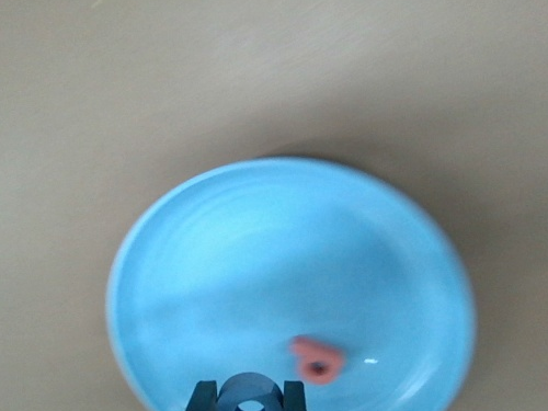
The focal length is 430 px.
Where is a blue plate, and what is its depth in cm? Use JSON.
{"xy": [251, 252], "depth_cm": 23.5}
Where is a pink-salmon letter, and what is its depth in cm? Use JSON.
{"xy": [316, 358], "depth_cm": 24.8}
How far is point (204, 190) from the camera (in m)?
0.214
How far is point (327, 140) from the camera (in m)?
0.215
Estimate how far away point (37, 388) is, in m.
0.294
